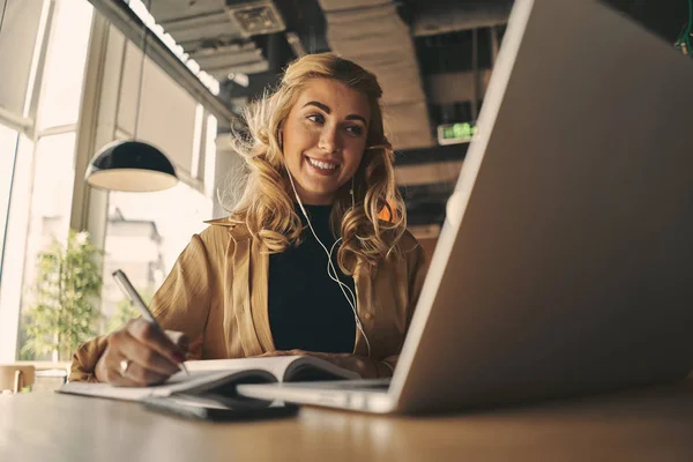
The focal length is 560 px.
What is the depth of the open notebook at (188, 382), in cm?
69.8
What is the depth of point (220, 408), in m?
0.54
